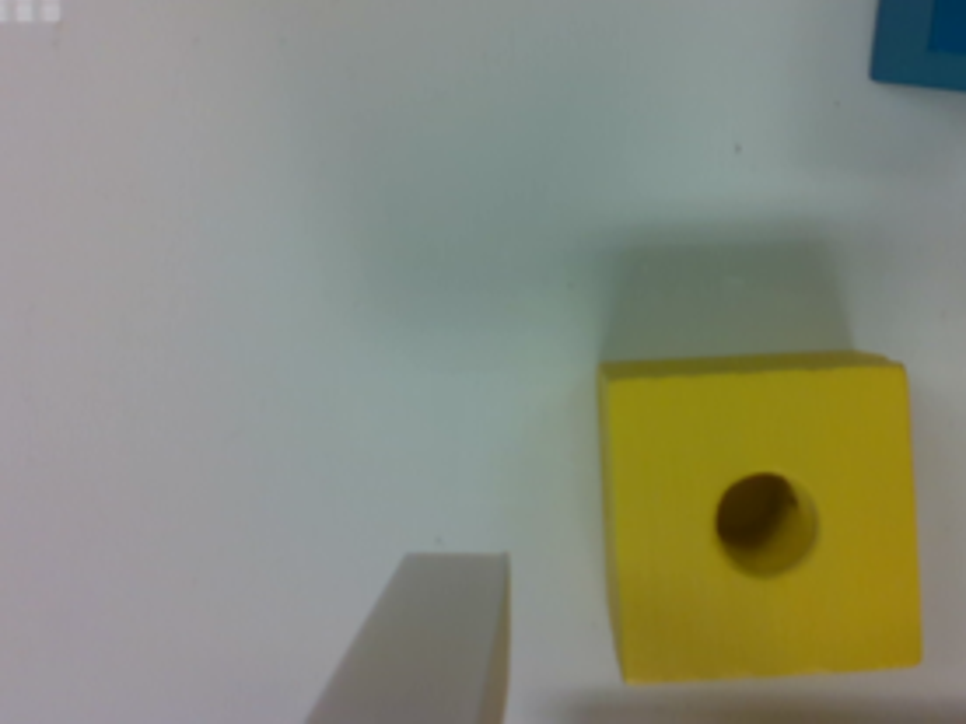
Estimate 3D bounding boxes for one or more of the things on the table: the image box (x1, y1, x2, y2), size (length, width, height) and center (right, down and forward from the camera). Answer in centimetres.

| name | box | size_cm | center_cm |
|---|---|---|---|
| yellow cube with hole | [598, 353, 920, 682] | [5.0, 5.0, 3.3] | [4.5, 2.4, 18.7] |

